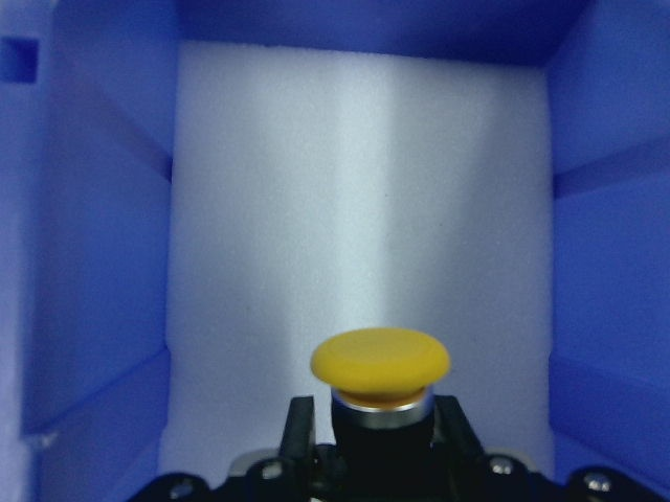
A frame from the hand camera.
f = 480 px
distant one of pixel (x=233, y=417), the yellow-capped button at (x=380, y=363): pixel (x=233, y=417)
